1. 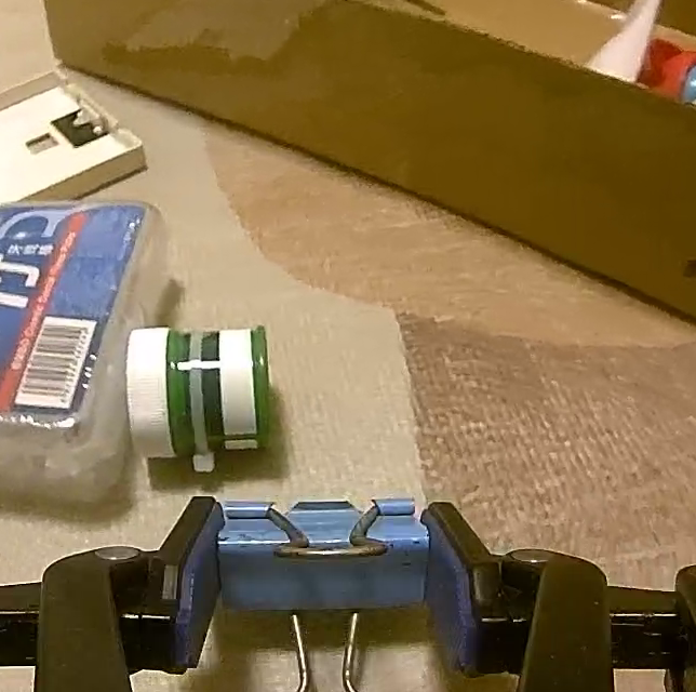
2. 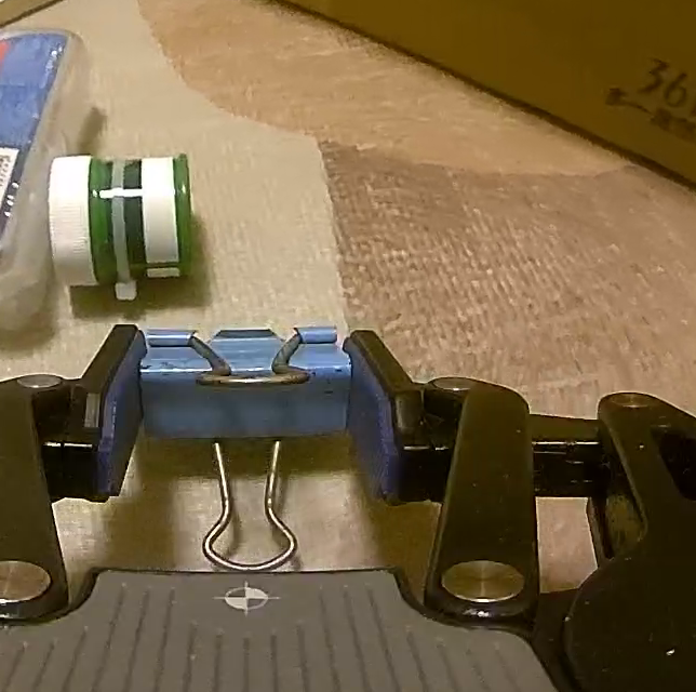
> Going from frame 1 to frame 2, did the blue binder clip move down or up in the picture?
Up
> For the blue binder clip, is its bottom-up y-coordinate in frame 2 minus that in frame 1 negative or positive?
Positive
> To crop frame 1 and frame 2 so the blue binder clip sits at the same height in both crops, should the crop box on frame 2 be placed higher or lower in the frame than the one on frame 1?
Higher
